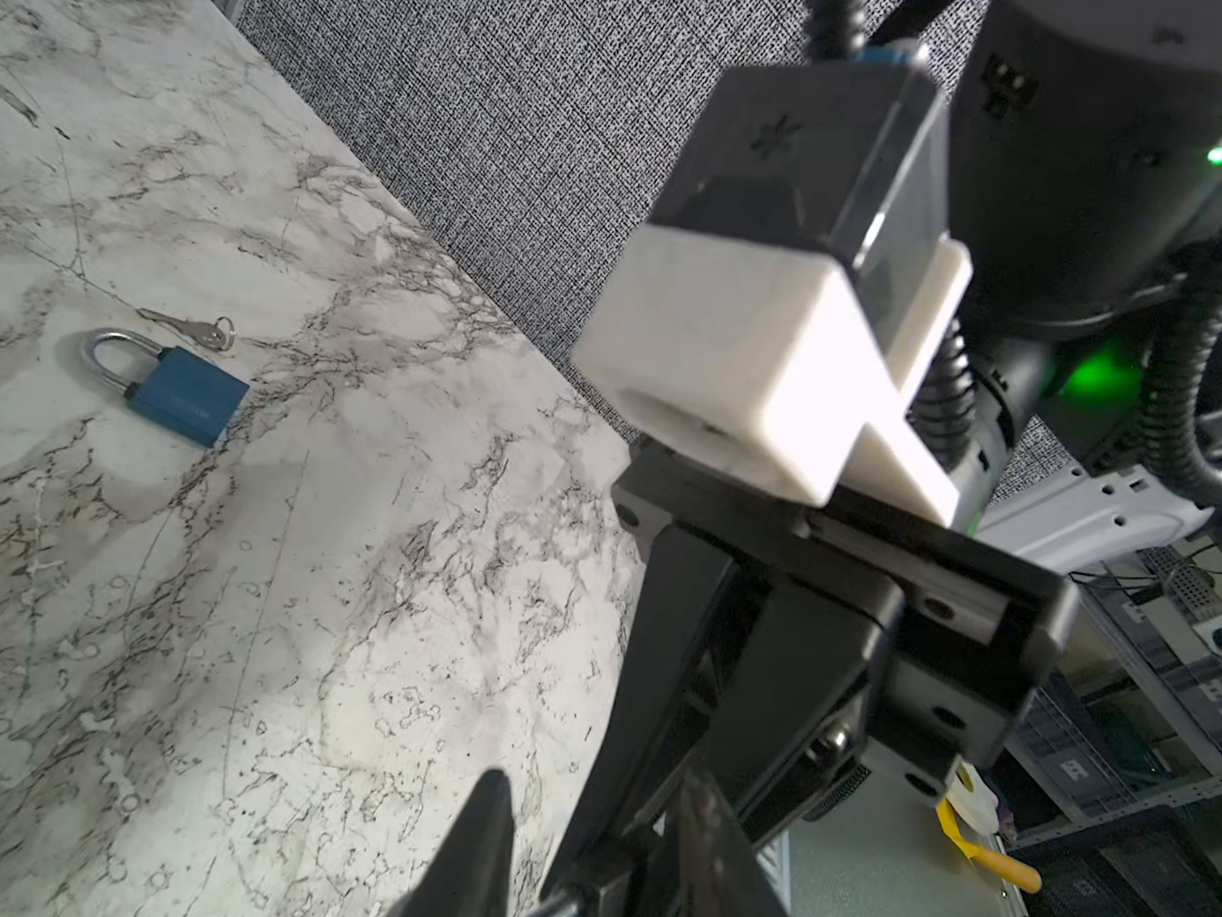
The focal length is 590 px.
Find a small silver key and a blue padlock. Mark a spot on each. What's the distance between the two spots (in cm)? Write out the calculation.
Small silver key: pixel (206, 331), depth ≈ 34.8 cm
Blue padlock: pixel (189, 397), depth ≈ 29.8 cm
Gap in the image plane ≈ 4.8 cm
Depth gap = 34.8 - 29.8 = 5.0 cm
Straight-line distance = √(gap in the image plane² + depth gap²) = √(4.8² + 5.0²) = 6.9 cm
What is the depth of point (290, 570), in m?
0.300
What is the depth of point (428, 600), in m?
0.350
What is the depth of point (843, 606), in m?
0.117
